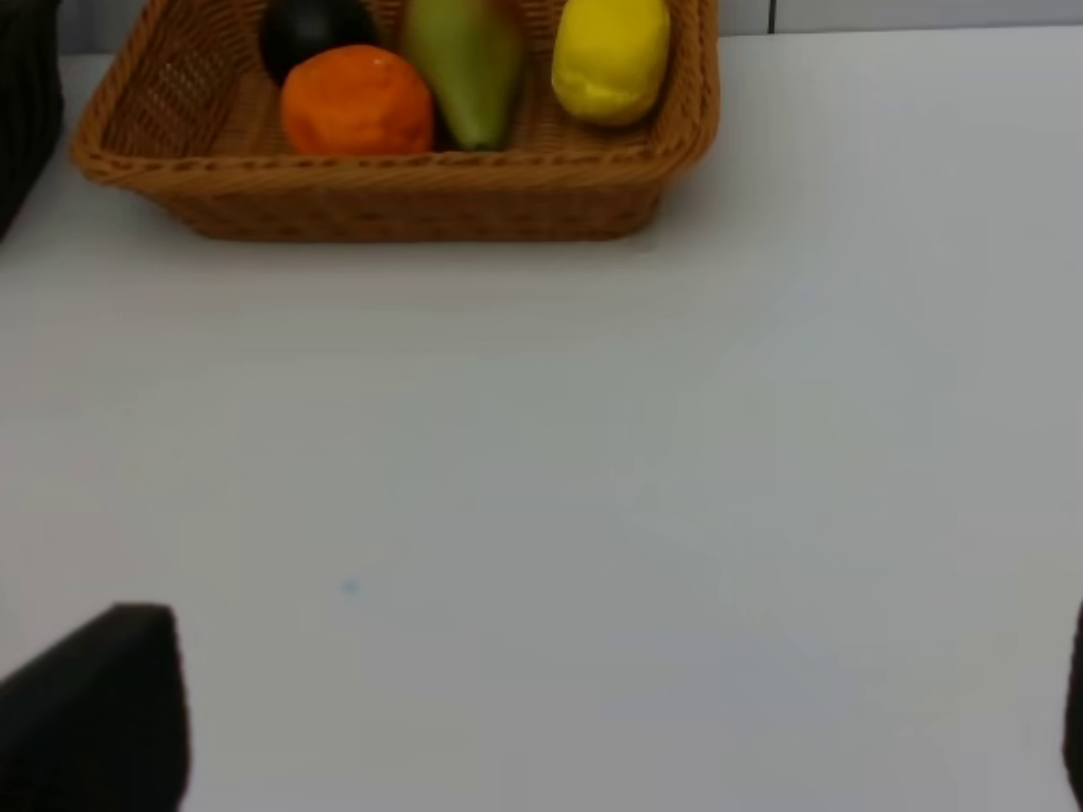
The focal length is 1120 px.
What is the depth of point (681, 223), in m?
0.561
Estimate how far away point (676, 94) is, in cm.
55.2
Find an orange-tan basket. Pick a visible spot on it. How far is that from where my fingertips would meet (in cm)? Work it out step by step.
Where the fingertips would meet: at (638, 659), depth ≈ 12.0 cm
Orange-tan basket: at (375, 195), depth ≈ 51.1 cm
Forward = object depth - fingertip depth = 51.1 - 12.0 = 39.1 cm
Right of the fingertips ≈ -10.4 cm
Down from the fingertips ≈ -11.0 cm
Straight-line distance = sqrt(forward^2 + right^2 + down^2) = sqrt(39.1^2 + (-10.4)^2 + (-11.0)^2) = 41.9 cm
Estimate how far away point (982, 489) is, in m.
0.446
